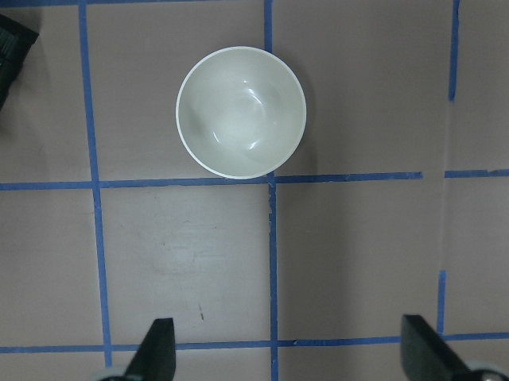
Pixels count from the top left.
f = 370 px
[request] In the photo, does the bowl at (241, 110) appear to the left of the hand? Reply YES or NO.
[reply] YES.
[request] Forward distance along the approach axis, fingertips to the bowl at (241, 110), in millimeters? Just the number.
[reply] 347
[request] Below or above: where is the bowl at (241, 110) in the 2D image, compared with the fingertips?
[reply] Above.
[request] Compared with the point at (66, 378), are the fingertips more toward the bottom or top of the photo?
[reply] Top.
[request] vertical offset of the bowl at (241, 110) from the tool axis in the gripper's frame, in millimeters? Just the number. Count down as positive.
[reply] -128
